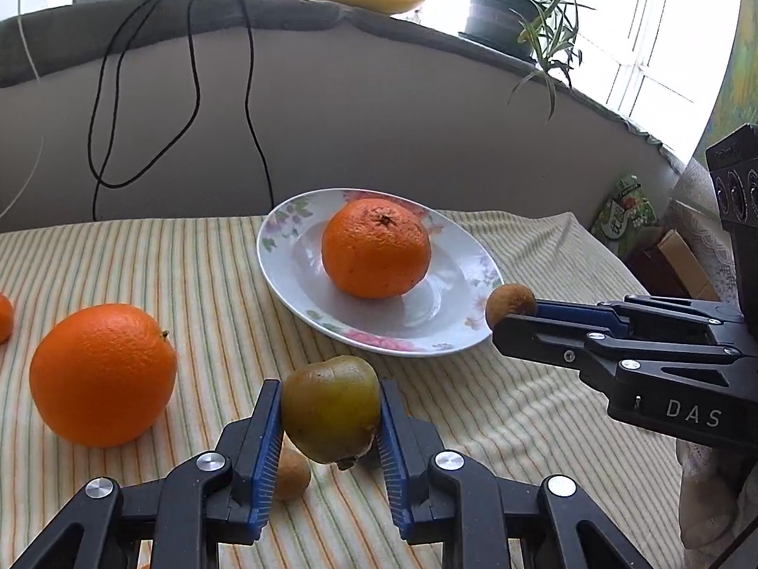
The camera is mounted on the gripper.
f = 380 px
Judged by actual dimensions rather than image size, the smaller of the big orange @ <375, 250> and the green-yellow fruit @ <331, 401> is the green-yellow fruit.
In image terms, the vertical direction the green-yellow fruit @ <331, 401> must move to reach the big orange @ <375, 250> is up.
the flowered plate @ <437, 319> is the destination; in depth from the camera, the green-yellow fruit @ <331, 401> goes farther
